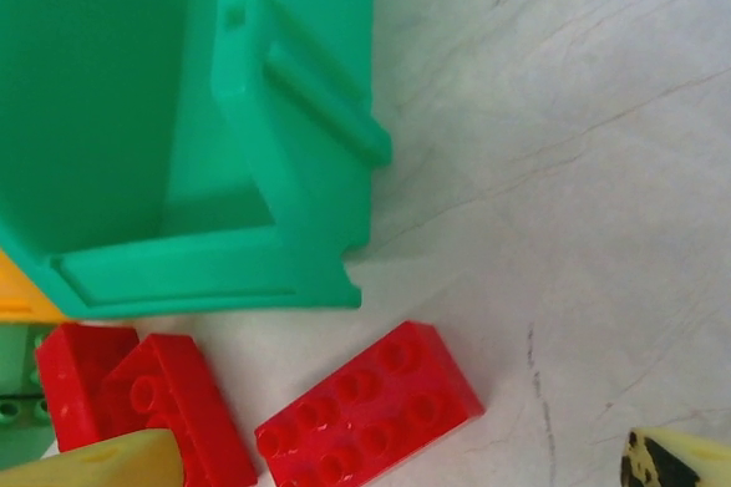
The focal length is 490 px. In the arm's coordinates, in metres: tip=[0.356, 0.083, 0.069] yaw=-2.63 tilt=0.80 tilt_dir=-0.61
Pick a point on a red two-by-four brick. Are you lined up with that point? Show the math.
Red two-by-four brick: at (370, 421)
Spot straight below the gripper: (473, 433)
Gap right in the picture ≈ -0.026 m
Gap up in the picture ≈ 0.003 m
Picture right, in the arm's axes = (cos(yaw), sin(yaw)) = (cos(-2.63), sin(-2.63)) = (-0.872, -0.490)
Picture up, in the arm's axes = (-sin(yaw), cos(yaw)) = (0.490, -0.872)
Move = gap right × picture right + gap up × picture up = -0.026 × (-0.872, -0.490) + 0.003 × (0.490, -0.872) = (0.024, 0.010) m
New position = tip + move = (0.356, 0.083) + (0.024, 0.010) = (0.380, 0.093) m
Length of the move = √(0.024² + 0.010²) = 0.026 m
Lined up (within 0.02 m)? 0.026 ≥ 0.02, so no
